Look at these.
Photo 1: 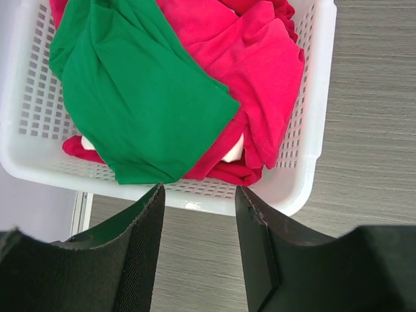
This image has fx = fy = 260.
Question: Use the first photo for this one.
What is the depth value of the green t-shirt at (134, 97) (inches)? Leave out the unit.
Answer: 10.5

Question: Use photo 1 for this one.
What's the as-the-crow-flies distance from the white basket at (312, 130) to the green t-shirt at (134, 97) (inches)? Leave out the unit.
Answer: 6.9

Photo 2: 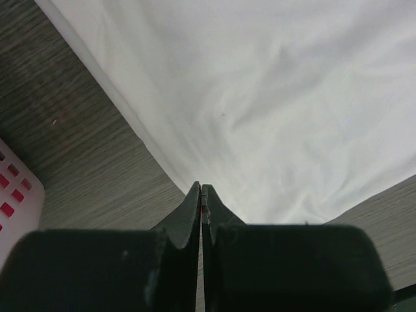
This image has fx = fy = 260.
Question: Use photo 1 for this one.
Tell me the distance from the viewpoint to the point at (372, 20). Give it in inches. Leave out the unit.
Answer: 12.8

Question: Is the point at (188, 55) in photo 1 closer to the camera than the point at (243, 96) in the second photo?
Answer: no

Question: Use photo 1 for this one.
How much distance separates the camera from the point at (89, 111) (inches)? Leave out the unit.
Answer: 12.0

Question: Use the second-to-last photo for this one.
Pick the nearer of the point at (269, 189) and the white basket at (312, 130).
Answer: white basket at (312, 130)

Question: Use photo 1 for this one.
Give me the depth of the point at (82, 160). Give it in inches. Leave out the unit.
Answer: 13.6

